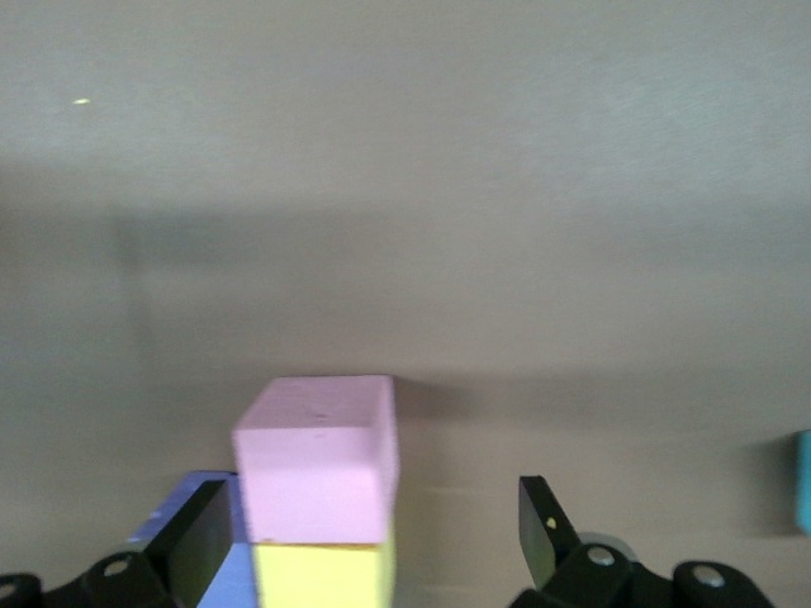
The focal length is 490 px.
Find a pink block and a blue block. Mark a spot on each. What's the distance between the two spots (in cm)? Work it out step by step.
Pink block: pixel (317, 437), depth ≈ 20.6 cm
Blue block: pixel (232, 589), depth ≈ 23.7 cm
Difference in the image plane ≈ 9.5 cm
Depth difference = 23.7 − 20.6 = 3.1 cm
Straight-line distance = √(difference in the image plane² + depth difference²) = √(9.5² + 3.1²) = 10.0 cm
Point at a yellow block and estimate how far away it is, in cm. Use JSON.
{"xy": [297, 575], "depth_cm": 21.8}
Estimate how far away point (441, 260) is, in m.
0.247
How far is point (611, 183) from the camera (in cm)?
23.2
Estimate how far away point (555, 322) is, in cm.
25.2
